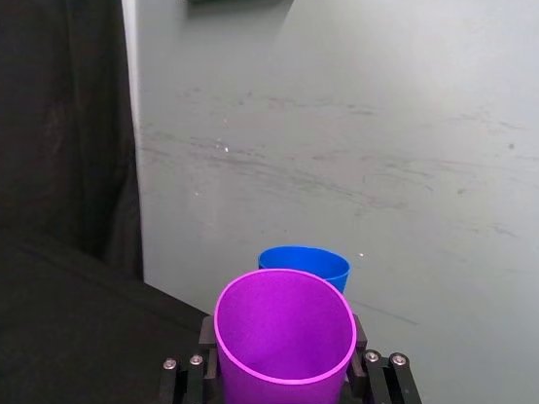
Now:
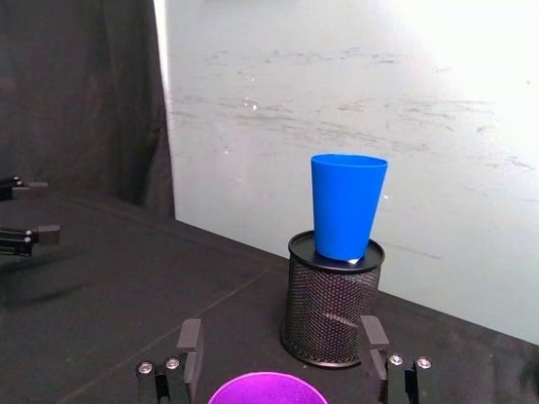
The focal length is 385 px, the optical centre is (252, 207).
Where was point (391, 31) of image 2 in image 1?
[368, 82]
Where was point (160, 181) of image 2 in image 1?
[126, 220]
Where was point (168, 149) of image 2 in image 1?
[137, 186]
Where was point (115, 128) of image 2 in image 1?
[78, 165]
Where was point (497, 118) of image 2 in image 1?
[479, 181]
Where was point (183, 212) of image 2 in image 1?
[151, 255]
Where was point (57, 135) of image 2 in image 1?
[11, 174]
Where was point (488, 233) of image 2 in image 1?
[470, 301]
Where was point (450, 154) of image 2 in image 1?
[430, 214]
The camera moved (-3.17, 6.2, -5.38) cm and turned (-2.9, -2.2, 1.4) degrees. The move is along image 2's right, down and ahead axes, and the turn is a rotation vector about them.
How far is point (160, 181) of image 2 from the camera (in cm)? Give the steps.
Match in image 1: (126, 220)
Lens distortion: small
Without the rotation = (126, 220) rotated by (2.9, 2.2, -1.4) degrees = (142, 203)
Parallax in y = 203 - 181 = 22 px
Pixels from centre = 203 - 207 = -4 px
Depth = (focal length * move down - pixels from centre * move ahead) / parallax = (385 * 6.2 - (-4) * (-5.38)) / 22 = (2387 - 21.52) / 22 = 2365.48 / 22 = 107.5 cm
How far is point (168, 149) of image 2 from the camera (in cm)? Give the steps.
Match in image 1: (137, 186)
Lens distortion: small
Without the rotation = (137, 186) rotated by (2.9, 2.2, -1.4) degrees = (152, 169)
Parallax in y = 169 - 149 = 20 px
Pixels from centre = 169 - 207 = -38 px
Depth = (focal length * move down - pixels from centre * move ahead) / parallax = (385 * 6.2 - (-38) * (-5.38)) / 20 = (2387 - 204.44) / 20 = 2182.56 / 20 = 109.1 cm
